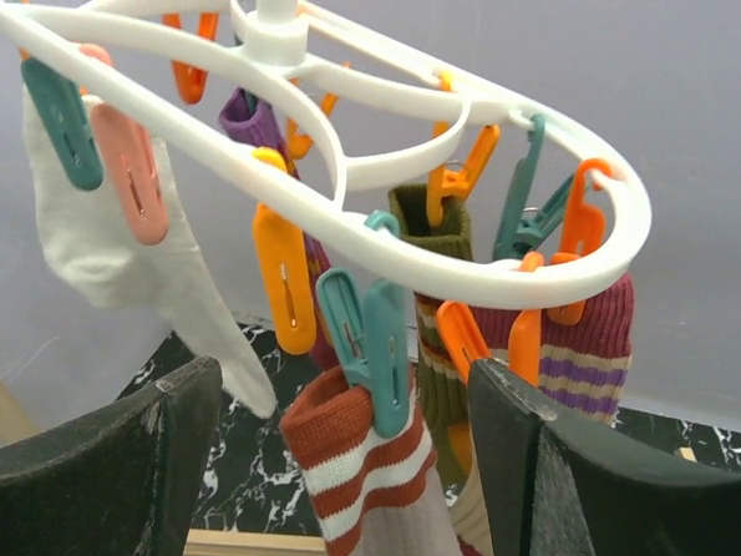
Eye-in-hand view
Were the white sock at (127, 267) and the teal peg at (369, 329) swapped, would the camera then see the teal peg at (369, 329) to the right or left of the white sock at (127, 267)? left
A helper must lay a rope straight from the camera to one object. Which requires the shortest rope, the teal peg at (369, 329) or the olive sock at (446, 228)? the teal peg
Would cropping away the right half of this picture keep the white sock at (127, 267) in view? yes
If this picture were rotated 90 degrees counterclockwise, which of the olive sock at (446, 228) or the teal peg at (369, 329) would be further left? the olive sock
If objects in the photo were listed from top to bottom, which of the orange-striped cuff at (376, 463) or the teal peg at (369, 329) would come later? the orange-striped cuff
If the photo is rotated 90 degrees clockwise, which ends up farther left: the olive sock at (446, 228) or the orange-striped cuff at (376, 463)? the orange-striped cuff
